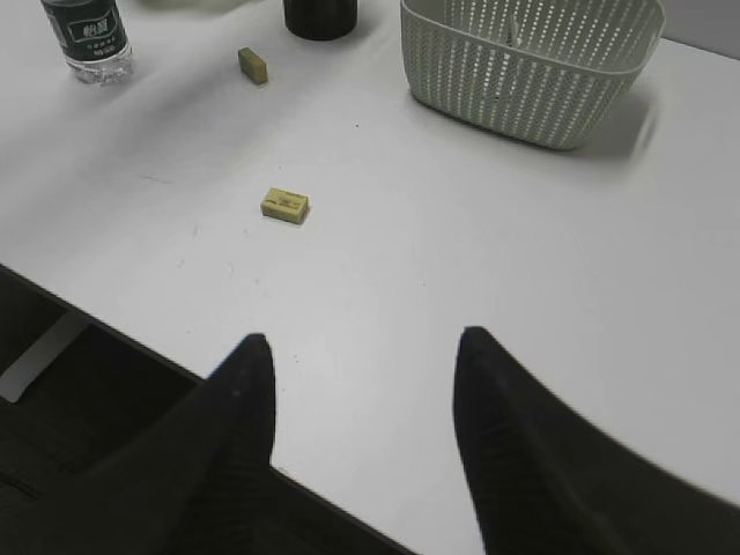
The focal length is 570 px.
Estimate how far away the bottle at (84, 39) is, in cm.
48.2
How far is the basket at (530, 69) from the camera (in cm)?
47.1
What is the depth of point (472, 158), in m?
0.490
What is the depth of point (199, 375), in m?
0.362
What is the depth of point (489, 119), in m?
0.496
